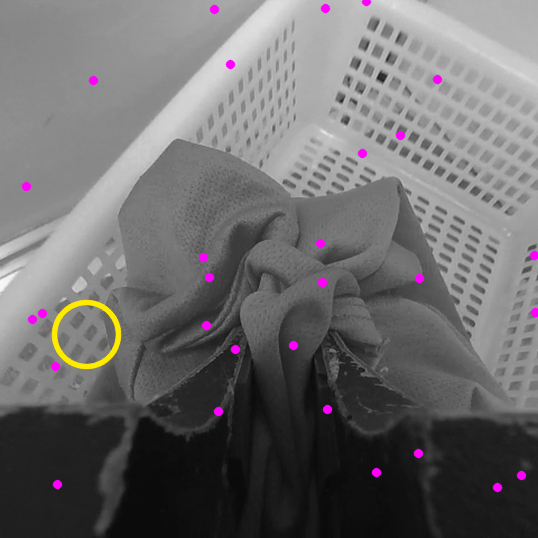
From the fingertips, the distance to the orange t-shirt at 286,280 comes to 3.2 cm.
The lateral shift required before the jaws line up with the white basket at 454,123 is 11.8 cm to the right.
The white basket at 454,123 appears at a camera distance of 30.5 cm.
